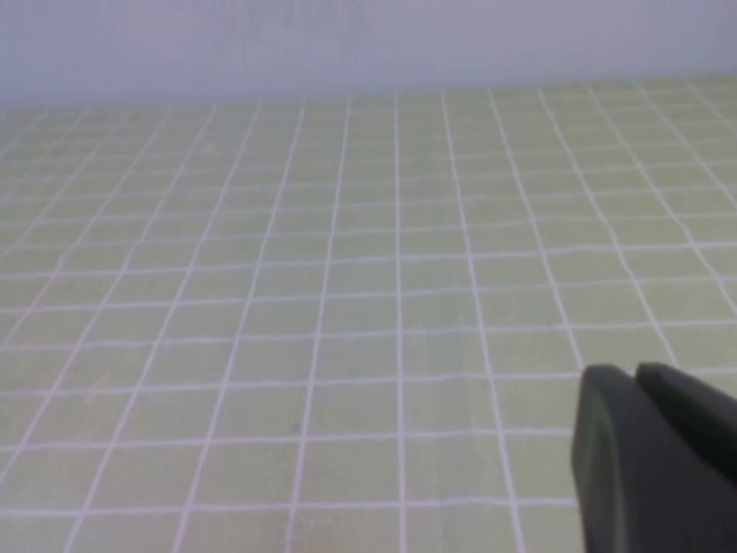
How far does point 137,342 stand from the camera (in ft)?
1.395

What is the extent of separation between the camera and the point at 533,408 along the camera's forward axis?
356 mm

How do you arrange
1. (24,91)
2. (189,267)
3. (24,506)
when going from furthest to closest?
(24,91) > (189,267) > (24,506)

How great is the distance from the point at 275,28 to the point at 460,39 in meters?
0.184

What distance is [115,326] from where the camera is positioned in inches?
17.34

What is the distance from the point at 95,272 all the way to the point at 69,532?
0.739 ft

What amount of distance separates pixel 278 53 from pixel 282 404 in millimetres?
457

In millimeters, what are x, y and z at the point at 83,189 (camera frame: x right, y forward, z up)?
(-243, 606, 88)

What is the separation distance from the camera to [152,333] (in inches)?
16.96

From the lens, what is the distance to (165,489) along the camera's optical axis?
330 millimetres

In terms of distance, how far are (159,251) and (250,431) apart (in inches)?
8.18

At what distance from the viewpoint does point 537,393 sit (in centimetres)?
36.5

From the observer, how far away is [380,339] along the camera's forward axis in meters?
0.411

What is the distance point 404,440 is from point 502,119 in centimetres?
42.4

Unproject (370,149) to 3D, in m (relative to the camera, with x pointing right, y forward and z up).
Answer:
(0.004, 0.639, 0.130)

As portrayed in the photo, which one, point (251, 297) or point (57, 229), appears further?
point (57, 229)

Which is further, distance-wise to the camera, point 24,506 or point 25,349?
point 25,349

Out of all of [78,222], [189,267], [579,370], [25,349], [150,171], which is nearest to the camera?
[579,370]

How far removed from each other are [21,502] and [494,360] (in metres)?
0.248

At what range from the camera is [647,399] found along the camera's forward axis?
0.321 ft

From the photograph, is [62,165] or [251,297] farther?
[62,165]

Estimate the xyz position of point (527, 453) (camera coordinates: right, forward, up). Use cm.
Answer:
(7.7, 33.2, -7.7)

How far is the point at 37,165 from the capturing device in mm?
654
